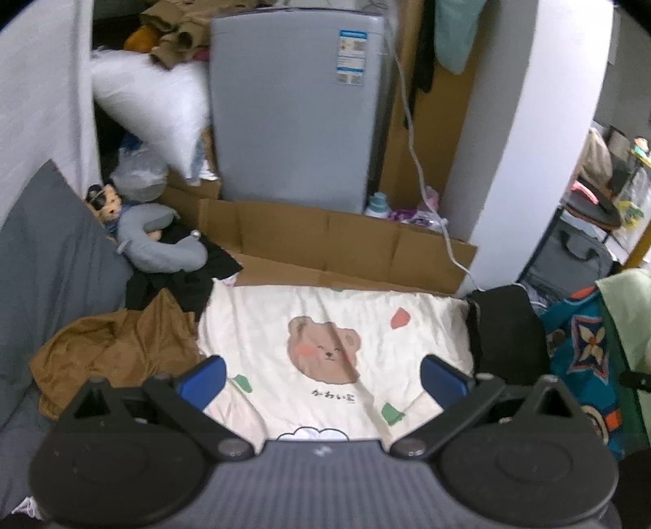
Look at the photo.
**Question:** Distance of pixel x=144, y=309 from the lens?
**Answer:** about 685mm

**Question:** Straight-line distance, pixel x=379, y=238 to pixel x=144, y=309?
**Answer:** about 694mm

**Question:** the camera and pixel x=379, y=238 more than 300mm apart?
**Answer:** yep

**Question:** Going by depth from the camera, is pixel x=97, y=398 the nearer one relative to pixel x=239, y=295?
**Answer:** yep

